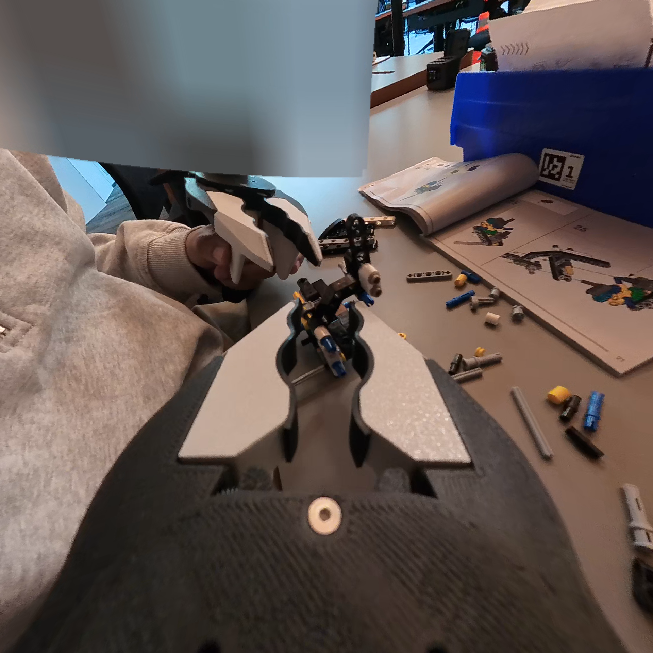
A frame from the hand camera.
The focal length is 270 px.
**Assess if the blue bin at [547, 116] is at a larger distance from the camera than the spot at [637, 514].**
Yep

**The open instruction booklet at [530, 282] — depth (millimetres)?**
~209mm

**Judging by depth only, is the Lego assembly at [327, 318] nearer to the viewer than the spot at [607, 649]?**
Nope

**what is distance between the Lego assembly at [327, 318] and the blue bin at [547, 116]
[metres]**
~0.276m

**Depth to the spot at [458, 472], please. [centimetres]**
~6.1cm

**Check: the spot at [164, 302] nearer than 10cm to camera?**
Nope

